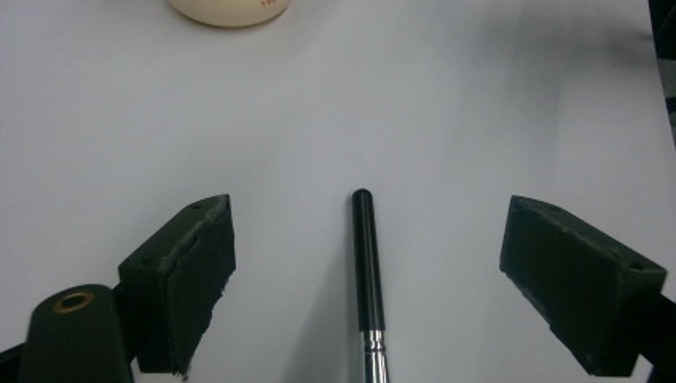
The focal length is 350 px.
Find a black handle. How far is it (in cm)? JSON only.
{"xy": [369, 296], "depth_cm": 16.1}
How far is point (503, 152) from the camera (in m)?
0.229
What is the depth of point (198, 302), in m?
0.077
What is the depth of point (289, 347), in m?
0.156
